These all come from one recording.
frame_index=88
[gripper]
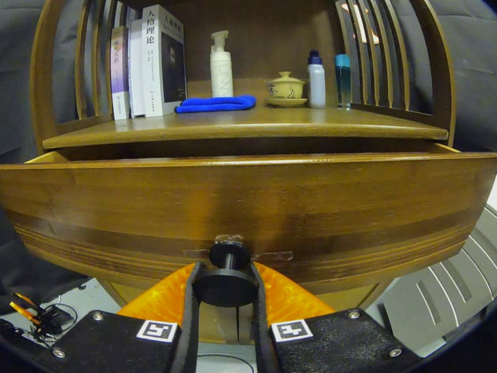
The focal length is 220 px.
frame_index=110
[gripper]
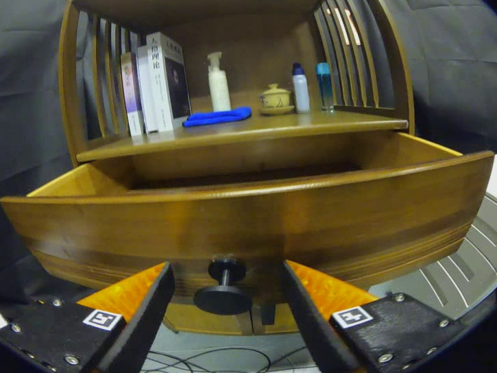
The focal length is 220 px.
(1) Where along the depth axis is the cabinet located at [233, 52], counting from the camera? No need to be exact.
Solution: 0.53 meters
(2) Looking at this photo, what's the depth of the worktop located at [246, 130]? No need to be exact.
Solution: 0.30 meters
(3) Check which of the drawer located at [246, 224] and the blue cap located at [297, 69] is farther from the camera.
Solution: The blue cap
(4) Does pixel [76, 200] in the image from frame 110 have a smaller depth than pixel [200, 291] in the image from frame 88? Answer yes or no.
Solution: No
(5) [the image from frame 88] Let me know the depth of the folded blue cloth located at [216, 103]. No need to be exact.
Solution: 0.38 meters
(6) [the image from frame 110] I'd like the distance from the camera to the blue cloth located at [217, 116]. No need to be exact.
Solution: 0.46 meters
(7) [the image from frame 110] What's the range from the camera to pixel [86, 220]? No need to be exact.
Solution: 0.14 meters
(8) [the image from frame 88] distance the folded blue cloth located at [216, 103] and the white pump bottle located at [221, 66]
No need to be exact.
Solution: 0.10 meters
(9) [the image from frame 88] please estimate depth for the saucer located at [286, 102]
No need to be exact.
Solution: 0.40 meters
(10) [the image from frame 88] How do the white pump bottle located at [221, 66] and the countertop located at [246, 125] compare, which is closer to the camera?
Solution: The countertop
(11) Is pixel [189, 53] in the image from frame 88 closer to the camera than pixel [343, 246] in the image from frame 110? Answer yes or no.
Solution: No
